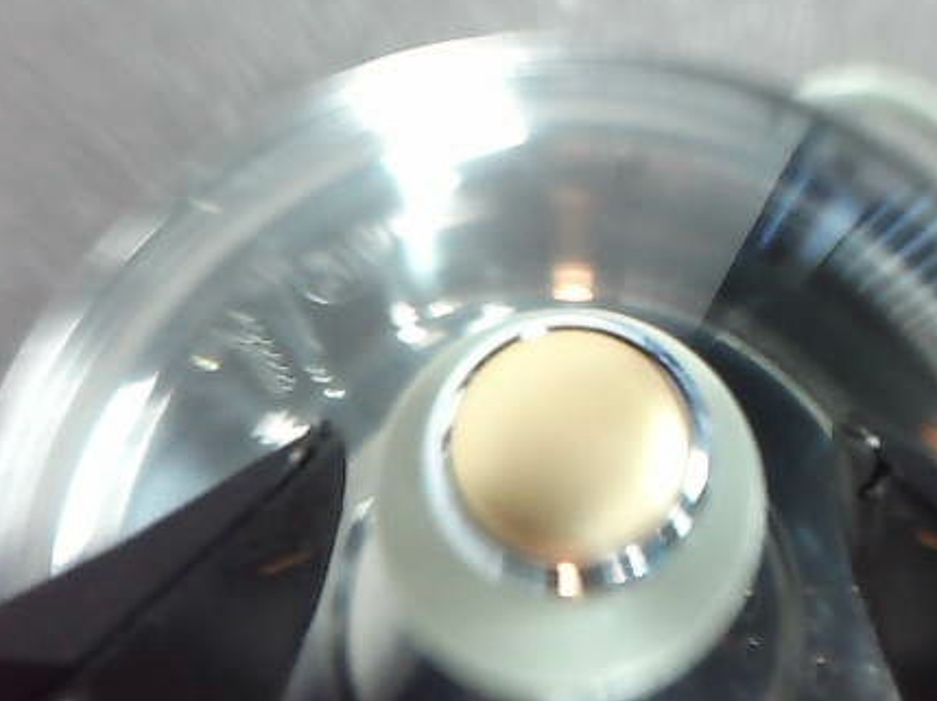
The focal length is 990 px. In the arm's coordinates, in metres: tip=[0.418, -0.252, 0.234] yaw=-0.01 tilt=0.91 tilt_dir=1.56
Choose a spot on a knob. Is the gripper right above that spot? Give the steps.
Knob: at (566, 520)
Spot straight below the gripper: (588, 511)
Offset right in the image: about -0.003 m
Offset up in the image: about -0.001 m
Image right, in the arm's axes = (cos(yaw), sin(yaw)) = (cos(-0.01), sin(-0.01)) = (1.000, -0.010)
Image up, in the arm's axes = (-sin(yaw), cos(yaw)) = (0.010, 1.000)
Move = offset right * image right + offset up * image up = -0.003 * (1.000, -0.010) + (-0.001) * (0.010, 1.000) = (-0.003, -0.001) m
Goal = tip + move = (0.418, -0.252) + (-0.003, -0.001) = (0.415, -0.253) m
Length of the move = sqrt((-0.003)^2 + (-0.001)^2) = 0.003 m
Lined up (within 0.02 m)? 0.003 < 0.02, so yes
